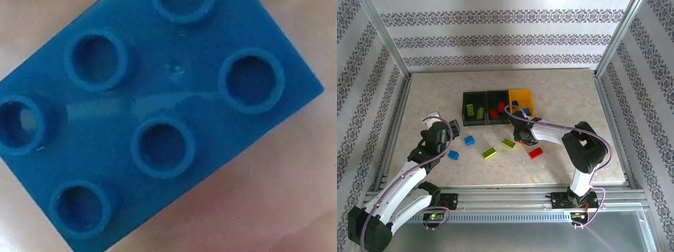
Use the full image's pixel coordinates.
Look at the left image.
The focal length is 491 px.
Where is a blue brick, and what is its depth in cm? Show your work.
Pixel: (145, 89)
Endpoints: (22, 185), (261, 5)
Size in pixels = sqrt((261 - 22)^2 + (185 - 5)^2) = 299 px
Physical size: about 4.6 cm
Distance from the camera = focal length * physical size / size in pixels = 491 * 4.6 / 299 = 7.6 cm
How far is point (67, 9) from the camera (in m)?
0.094
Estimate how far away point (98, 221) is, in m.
0.076
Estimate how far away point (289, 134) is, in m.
0.092
